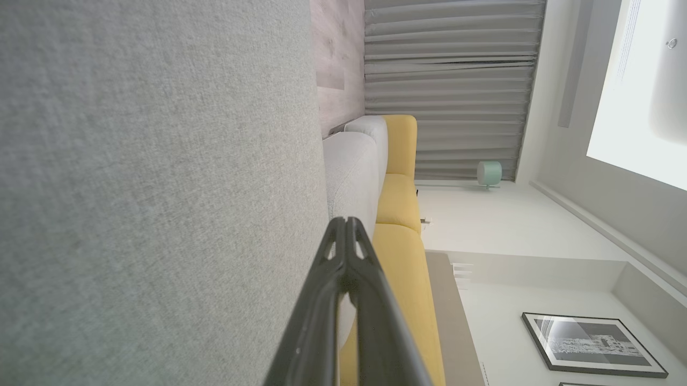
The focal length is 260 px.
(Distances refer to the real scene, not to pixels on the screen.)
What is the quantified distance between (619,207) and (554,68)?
6.033 ft

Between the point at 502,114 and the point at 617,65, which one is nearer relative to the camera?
the point at 617,65

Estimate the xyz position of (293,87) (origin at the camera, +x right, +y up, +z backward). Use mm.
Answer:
(-48, 114, -254)

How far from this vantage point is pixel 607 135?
2.404 meters

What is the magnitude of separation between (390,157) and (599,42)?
7.565 feet

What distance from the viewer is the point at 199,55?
13.3 cm

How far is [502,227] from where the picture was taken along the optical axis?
7.772ft

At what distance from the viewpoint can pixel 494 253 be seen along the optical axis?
1970mm

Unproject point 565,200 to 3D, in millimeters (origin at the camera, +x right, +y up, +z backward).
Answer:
(2425, 44, -2782)

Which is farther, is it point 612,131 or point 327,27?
point 612,131

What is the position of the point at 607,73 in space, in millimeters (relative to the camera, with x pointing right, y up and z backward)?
(2453, 1219, -2290)

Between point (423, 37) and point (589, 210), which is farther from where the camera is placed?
point (423, 37)

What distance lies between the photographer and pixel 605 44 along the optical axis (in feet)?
7.647

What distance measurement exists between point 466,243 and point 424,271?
36.79 inches

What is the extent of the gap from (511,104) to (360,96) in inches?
76.26

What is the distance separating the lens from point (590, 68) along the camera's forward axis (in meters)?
2.537

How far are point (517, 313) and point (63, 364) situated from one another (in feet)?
7.322

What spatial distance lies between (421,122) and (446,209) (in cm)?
137.6

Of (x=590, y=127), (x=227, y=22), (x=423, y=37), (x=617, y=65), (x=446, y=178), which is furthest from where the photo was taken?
(x=446, y=178)

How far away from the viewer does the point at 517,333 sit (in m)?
1.611

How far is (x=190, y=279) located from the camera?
0.436 ft

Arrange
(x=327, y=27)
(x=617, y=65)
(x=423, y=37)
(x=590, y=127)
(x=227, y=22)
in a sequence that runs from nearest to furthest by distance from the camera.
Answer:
(x=227, y=22) < (x=327, y=27) < (x=617, y=65) < (x=590, y=127) < (x=423, y=37)

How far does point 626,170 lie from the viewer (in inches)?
82.32
